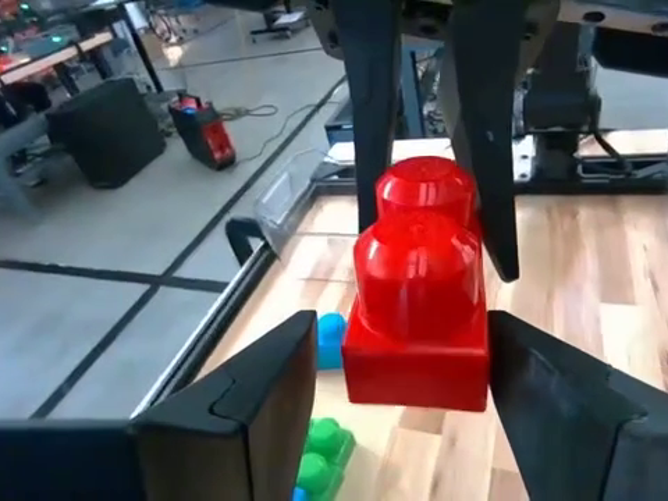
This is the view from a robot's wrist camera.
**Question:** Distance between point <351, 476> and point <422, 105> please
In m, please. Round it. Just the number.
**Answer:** 1.6

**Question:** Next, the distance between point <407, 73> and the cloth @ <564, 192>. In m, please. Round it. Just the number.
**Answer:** Not in the image.

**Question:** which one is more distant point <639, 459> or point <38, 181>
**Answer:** point <38, 181>

